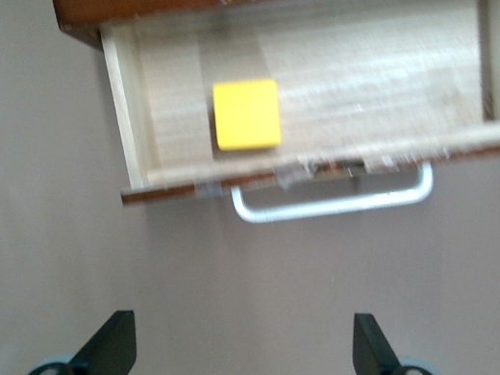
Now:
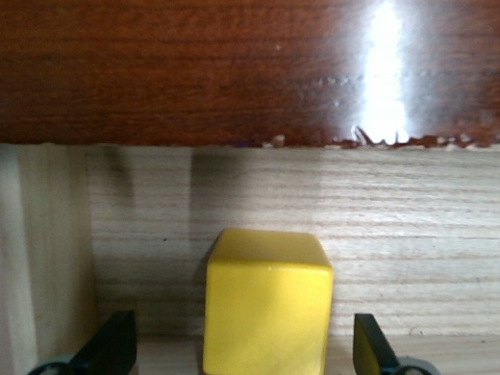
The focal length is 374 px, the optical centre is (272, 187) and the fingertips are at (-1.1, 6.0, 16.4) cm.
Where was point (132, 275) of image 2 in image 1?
[175, 127]
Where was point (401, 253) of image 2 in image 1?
[328, 90]
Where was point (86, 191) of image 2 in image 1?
[144, 81]
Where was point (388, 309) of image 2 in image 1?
[327, 126]
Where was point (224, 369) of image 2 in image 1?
[229, 142]
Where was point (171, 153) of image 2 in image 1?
[187, 51]
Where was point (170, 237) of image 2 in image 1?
[193, 100]
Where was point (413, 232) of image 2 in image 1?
[333, 77]
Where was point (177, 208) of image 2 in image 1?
[195, 82]
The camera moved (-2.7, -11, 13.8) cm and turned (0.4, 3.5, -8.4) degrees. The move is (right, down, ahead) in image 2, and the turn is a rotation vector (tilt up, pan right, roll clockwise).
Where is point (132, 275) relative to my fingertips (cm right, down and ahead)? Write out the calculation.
Same point in image 1: (175, 127)
Lens distortion: small
With the camera's turn undone = (175, 127) rotated by (-0.4, -3.5, 8.4) degrees = (160, 113)
Disparity in y = 113 - 275 = -162 px
Pixels from centre = 113 - 187 = -74 px
Depth = (focal length * move down - pixels from centre * move ahead) / disparity = (374 * (-11) - (-74) * 13.8) / (-162) = (-4114 - (-1021.2)) / (-162) = -3092.8 / (-162) = 19.1 cm
Right of the camera = (x - centre x) * depth / focal length = (132 - 272) * 19.1 / 374 = -7.1 cm
Down from the camera = (y - centre y) * depth / focal length = (275 - 187) * 19.1 / 374 = 4.5 cm
From the fingertips = (right, down, depth) - fingertips = (-7.1, 4.5, 19.1) - (-1.1, 6.0, 16.4) = (-6.0, -1.5, 2.7) cm
Would the fingertips close on that exact spot? no
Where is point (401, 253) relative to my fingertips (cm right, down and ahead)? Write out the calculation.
Same point in image 1: (328, 90)
Lens distortion: small
With the camera's turn undone = (328, 90) rotated by (-0.4, -3.5, 8.4) degrees = (318, 101)
Disparity in y = 101 - 253 = -152 px
Pixels from centre = 101 - 187 = -86 px
Depth = (focal length * move down - pixels from centre * move ahead) / disparity = (374 * (-11) - (-86) * 13.8) / (-152) = (-4114 - (-1186.8)) / (-152) = -2927.2 / (-152) = 19.3 cm
Right of the camera = (x - centre x) * depth / focal length = (401 - 272) * 19.3 / 374 = 6.7 cm
Down from the camera = (y - centre y) * depth / focal length = (253 - 187) * 19.3 / 374 = 3.4 cm
From the fingertips = (right, down, depth) - fingertips = (6.7, 3.4, 19.3) - (-1.1, 6.0, 16.4) = (7.8, -2.6, 2.9) cm
Would the fingertips close on that exact spot? no
